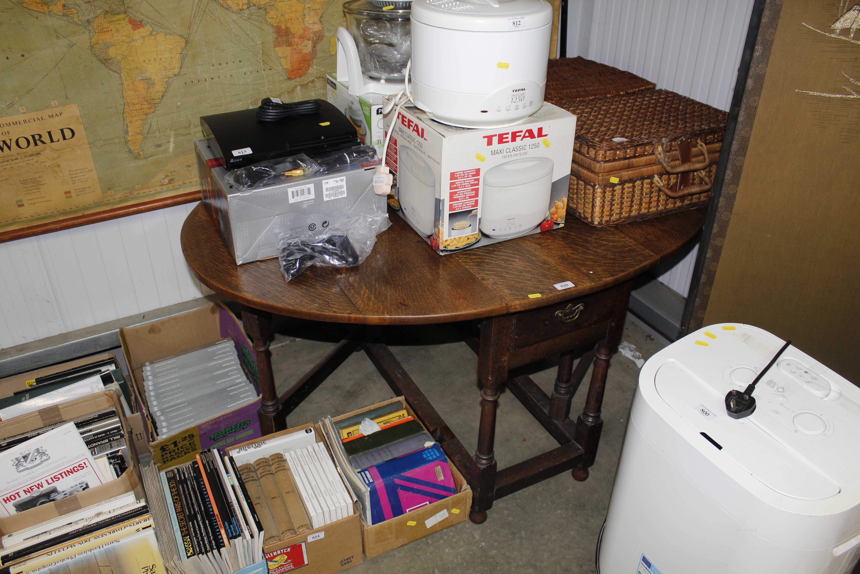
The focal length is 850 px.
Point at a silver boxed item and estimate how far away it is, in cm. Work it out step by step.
Location: (282, 205)
Edge pixels: (206, 208), (383, 200)
Apparent span = sqrt((383 - 206)^2 + (208 - 200)^2) = 177 px
True span ≈ 36.8 cm
Distance = focal length * true span / apparent span = 850 * 36.8 / 177 = 176.7 cm
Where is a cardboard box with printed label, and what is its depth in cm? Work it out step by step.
Location: (482, 177)
Edge pixels: (397, 182), (569, 170)
Apparent span = sqrt((569 - 397)^2 + (182 - 170)^2) = 172 px
True span ≈ 35.4 cm
Distance = focal length * true span / apparent span = 850 * 35.4 / 172 = 174.9 cm
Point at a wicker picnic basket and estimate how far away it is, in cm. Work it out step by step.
Location: (642, 155)
Edge pixels: (570, 181), (725, 124)
Apparent span = sqrt((725 - 570)^2 + (181 - 124)^2) = 165 px
True span ≈ 36.6 cm
Distance = focal length * true span / apparent span = 850 * 36.6 / 165 = 188.5 cm
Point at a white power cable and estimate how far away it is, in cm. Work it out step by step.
Location: (396, 103)
Edge pixels: (378, 194), (409, 58)
Apparent span = sqrt((409 - 378)^2 + (194 - 58)^2) = 139 px
True span ≈ 29.2 cm
Distance = focal length * true span / apparent span = 850 * 29.2 / 139 = 178.6 cm
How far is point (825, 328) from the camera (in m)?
1.891
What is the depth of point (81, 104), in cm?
209.8
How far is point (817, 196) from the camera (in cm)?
177.2
